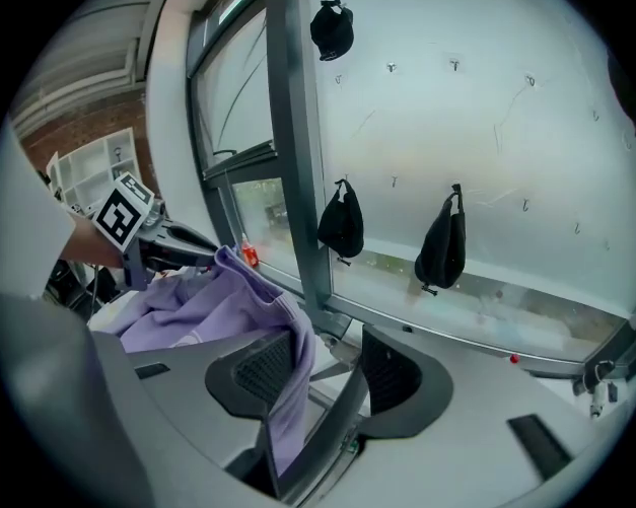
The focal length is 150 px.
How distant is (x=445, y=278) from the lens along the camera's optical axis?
1.044 ft

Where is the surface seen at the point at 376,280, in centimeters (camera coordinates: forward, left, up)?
(57.9, -23.3, -10.5)

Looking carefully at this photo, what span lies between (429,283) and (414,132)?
1.340ft

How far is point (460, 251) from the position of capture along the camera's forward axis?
0.967 feet

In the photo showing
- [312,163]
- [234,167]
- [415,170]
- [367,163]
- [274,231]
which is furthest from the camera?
[274,231]

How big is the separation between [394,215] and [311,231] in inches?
10.54

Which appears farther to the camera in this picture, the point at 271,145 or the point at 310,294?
the point at 310,294

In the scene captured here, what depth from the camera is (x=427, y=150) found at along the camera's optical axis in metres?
0.271

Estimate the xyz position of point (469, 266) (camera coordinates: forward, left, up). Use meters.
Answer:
(0.325, -0.431, -0.036)

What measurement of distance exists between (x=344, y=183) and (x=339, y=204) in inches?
2.64

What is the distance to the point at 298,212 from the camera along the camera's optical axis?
0.472 m

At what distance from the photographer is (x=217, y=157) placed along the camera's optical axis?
0.731 metres

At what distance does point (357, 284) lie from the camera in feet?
2.151

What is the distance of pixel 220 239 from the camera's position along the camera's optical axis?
1.125 m

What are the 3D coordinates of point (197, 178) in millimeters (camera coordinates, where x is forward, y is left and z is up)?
(871, 859, 526)

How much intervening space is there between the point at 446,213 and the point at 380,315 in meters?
0.503

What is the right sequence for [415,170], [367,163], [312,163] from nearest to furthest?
[415,170] < [367,163] < [312,163]

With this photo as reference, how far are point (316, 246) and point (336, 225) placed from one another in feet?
0.414

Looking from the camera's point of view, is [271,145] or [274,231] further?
[274,231]

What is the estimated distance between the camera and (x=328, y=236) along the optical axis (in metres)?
0.500

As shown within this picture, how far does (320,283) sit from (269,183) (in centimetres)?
50.0

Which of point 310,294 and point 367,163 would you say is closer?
point 367,163

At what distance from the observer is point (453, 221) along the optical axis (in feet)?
0.959
